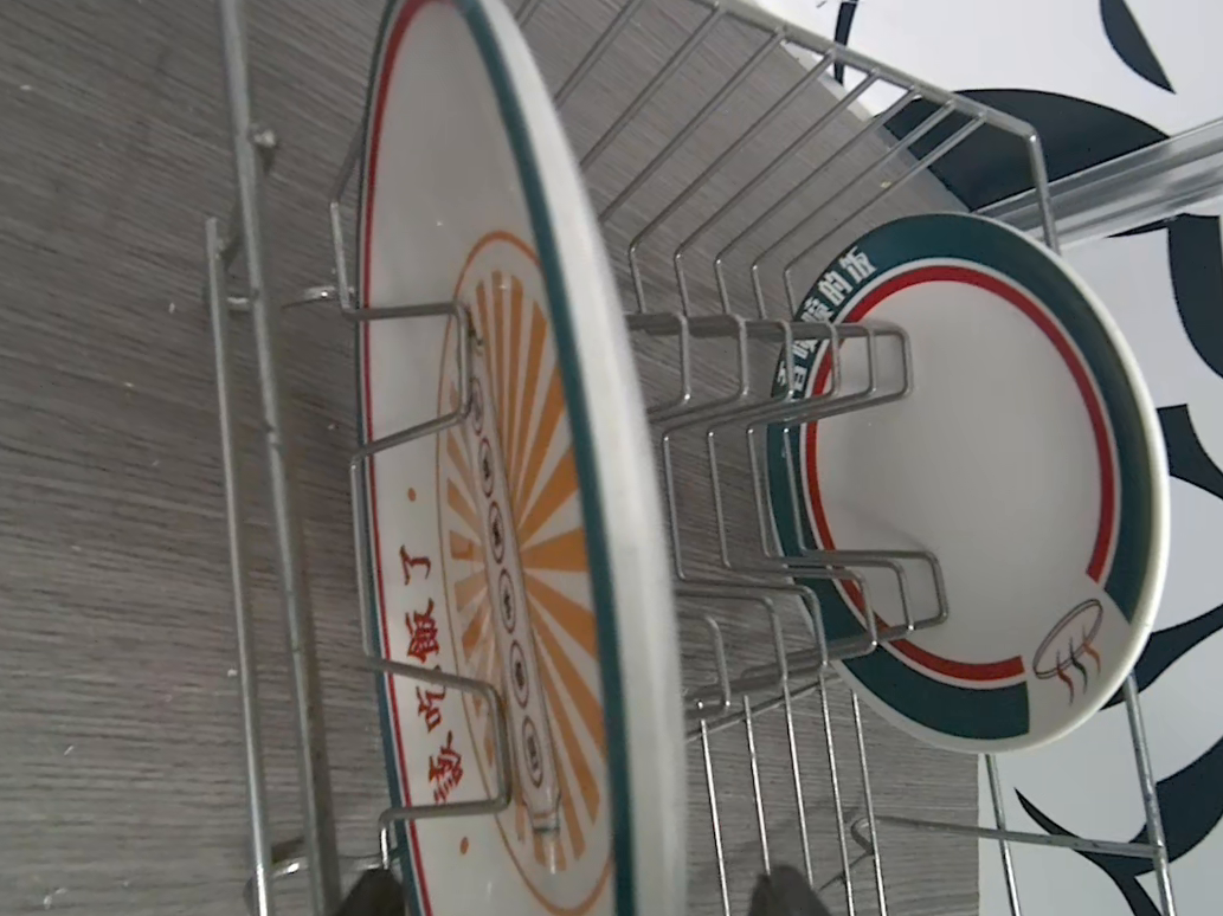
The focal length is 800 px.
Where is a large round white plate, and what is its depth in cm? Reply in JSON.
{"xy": [1004, 469], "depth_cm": 27.3}
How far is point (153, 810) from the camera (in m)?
0.204
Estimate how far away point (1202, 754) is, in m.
0.448
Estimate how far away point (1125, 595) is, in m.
0.230
